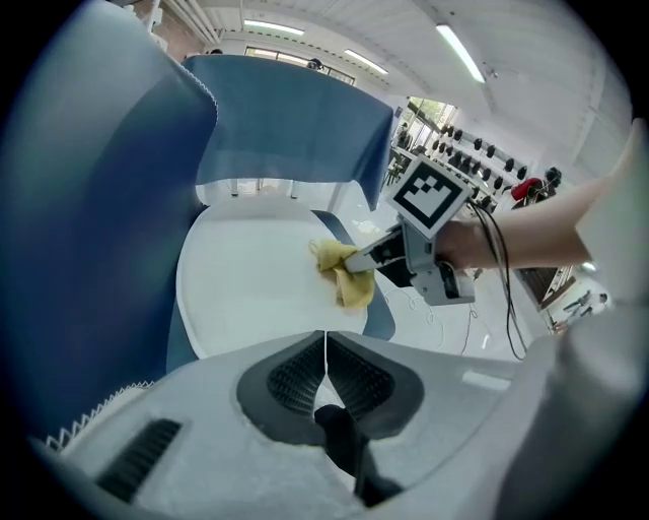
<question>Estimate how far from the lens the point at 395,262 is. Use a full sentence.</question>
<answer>The estimated depth of the point at 395,262 from the camera is 19.7 centimetres.</answer>
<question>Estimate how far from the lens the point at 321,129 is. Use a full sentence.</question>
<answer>The estimated depth of the point at 321,129 from the camera is 38.4 centimetres.</answer>
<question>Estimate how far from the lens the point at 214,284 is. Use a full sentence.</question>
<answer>The estimated depth of the point at 214,284 from the camera is 19.3 centimetres.</answer>
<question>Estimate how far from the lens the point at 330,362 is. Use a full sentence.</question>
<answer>The estimated depth of the point at 330,362 from the camera is 9.8 centimetres.</answer>
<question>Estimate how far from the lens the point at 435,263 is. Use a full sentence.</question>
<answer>The estimated depth of the point at 435,263 from the camera is 14.6 centimetres.</answer>
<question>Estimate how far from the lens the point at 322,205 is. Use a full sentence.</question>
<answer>The estimated depth of the point at 322,205 from the camera is 138.4 centimetres.</answer>
